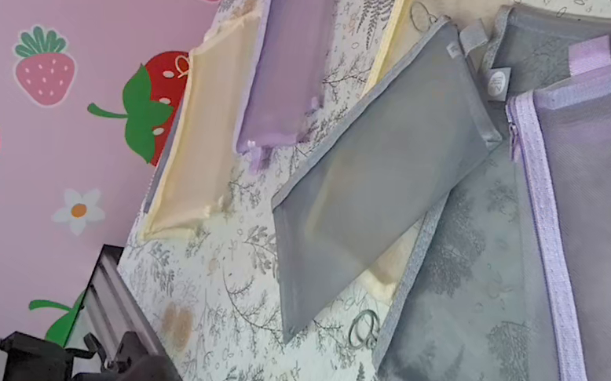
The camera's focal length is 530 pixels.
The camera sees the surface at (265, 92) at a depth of 54.6 centimetres.
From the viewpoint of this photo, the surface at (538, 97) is 27.6 centimetres away.
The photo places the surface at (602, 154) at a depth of 25.0 centimetres.
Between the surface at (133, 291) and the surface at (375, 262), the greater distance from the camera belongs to the surface at (133, 291).
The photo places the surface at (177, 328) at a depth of 61.3 centimetres.
